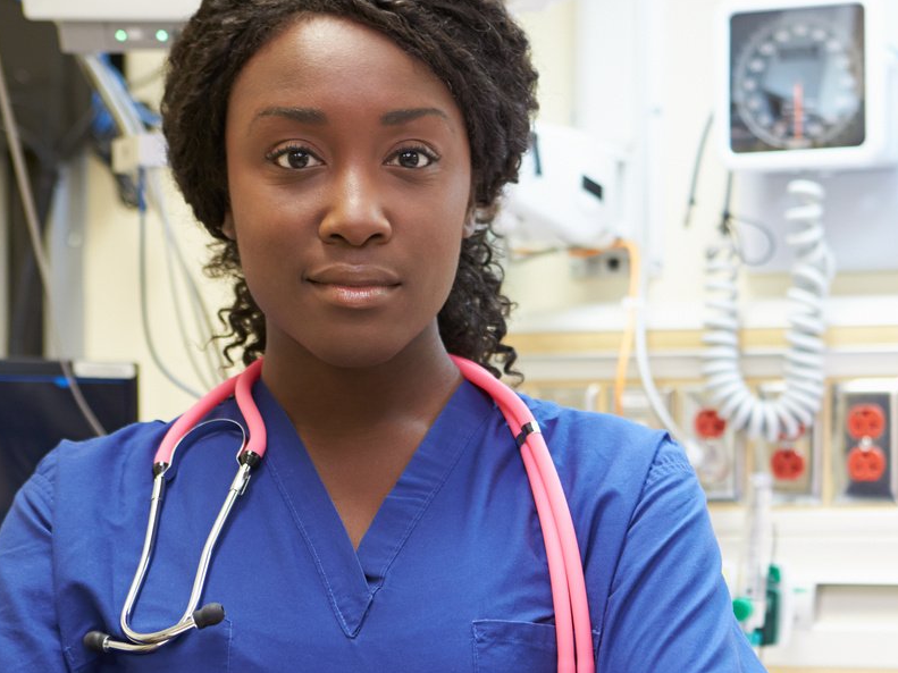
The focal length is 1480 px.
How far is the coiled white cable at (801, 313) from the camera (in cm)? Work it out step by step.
Edges: (791, 181), (776, 441)
True span ~ 33.5 cm
Span in the image = sqrt((791 - 776)**2 + (441 - 181)**2) = 260 px
Distance = focal length * true span / span in the image = 1480 * 33.5 / 260 = 190.7 cm
